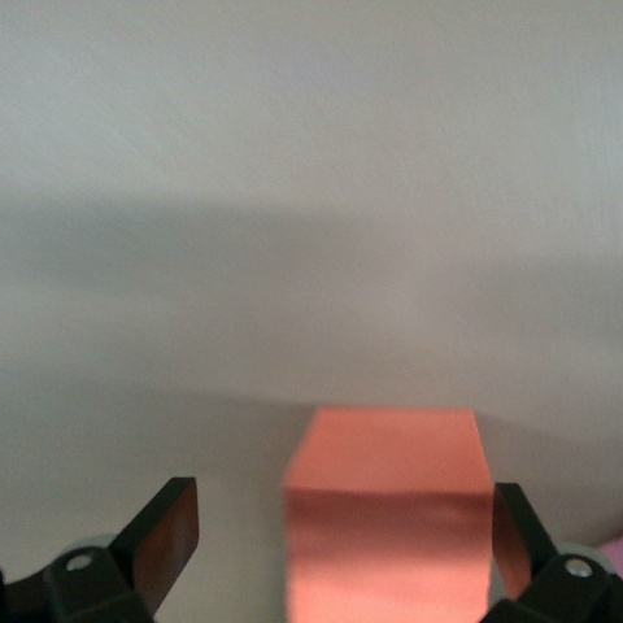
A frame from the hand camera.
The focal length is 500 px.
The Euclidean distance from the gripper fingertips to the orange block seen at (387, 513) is 2 cm.
